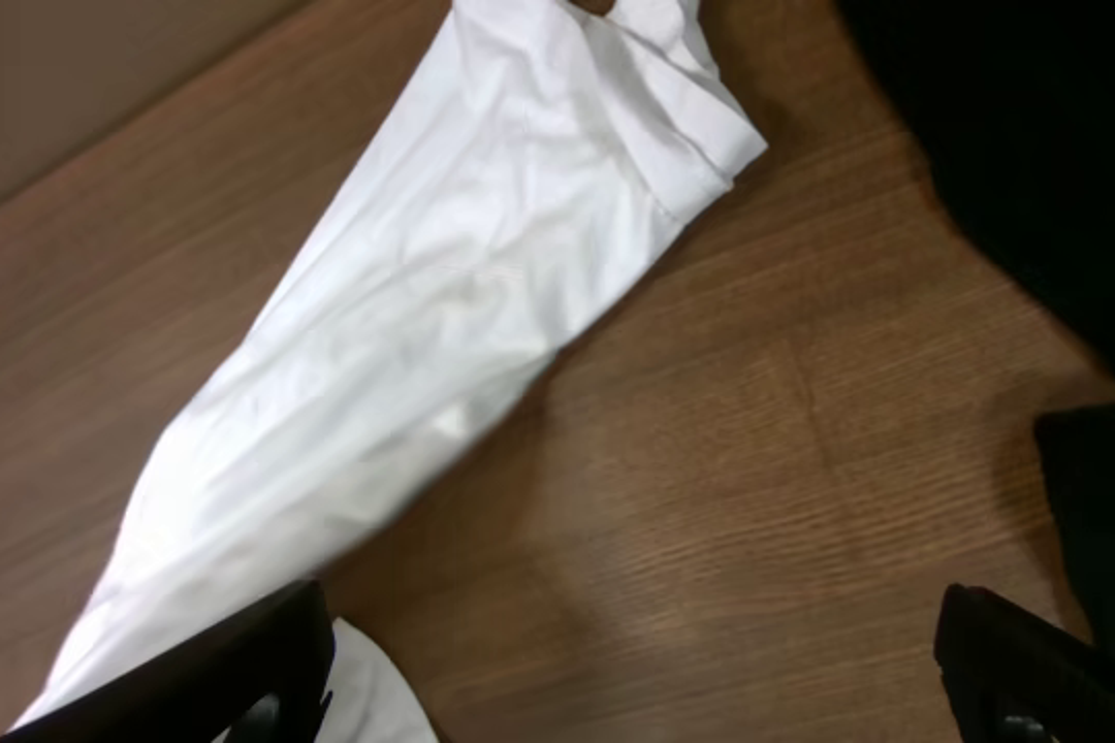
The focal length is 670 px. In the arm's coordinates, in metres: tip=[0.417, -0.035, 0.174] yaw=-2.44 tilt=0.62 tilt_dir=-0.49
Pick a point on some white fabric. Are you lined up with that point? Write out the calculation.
White fabric: pixel (564, 137)
Where the gripper would land if it went straight down: (768, 518)
Error right in the picture ~ -0.087 m
Error up in the picture ~ 0.169 m
Picture right, in the arm's axes = (cos(yaw), sin(yaw)) = (cos(-2.44), sin(-2.44)) = (-0.764, -0.645)
Picture up, in the arm's axes = (-sin(yaw), cos(yaw)) = (0.645, -0.764)
Move = error right * picture right + error up * picture up = -0.087 * (-0.764, -0.645) + 0.169 * (0.645, -0.764) = (0.175, -0.073) m
Goal = tip + move = (0.417, -0.035) + (0.175, -0.073) = (0.592, -0.108) m
Length of the move = sqrt(0.175**2 + (-0.073)**2) = 0.190 m
Lined up (within 0.02 m)? 0.190 >= 0.02, so no
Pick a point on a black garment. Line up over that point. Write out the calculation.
Black garment: pixel (1105, 114)
Where the gripper would land if it went straight down: (768, 518)
Error right in the picture ~ 0.130 m
Error up in the picture ~ 0.152 m
Picture right, in the arm's axes = (cos(yaw), sin(yaw)) = (cos(-2.44), sin(-2.44)) = (-0.764, -0.645)
Picture up, in the arm's axes = (-sin(yaw), cos(yaw)) = (0.645, -0.764)
Move = error right * picture right + error up * picture up = 0.130 * (-0.764, -0.645) + 0.152 * (0.645, -0.764) = (-0.001, -0.200) m
Goal = tip + move = (0.417, -0.035) + (-0.001, -0.200) = (0.416, -0.235) m
Length of the move = sqrt((-0.001)**2 + (-0.200)**2) = 0.200 m
Lined up already (within 0.02 m)? 0.200 >= 0.02, so no
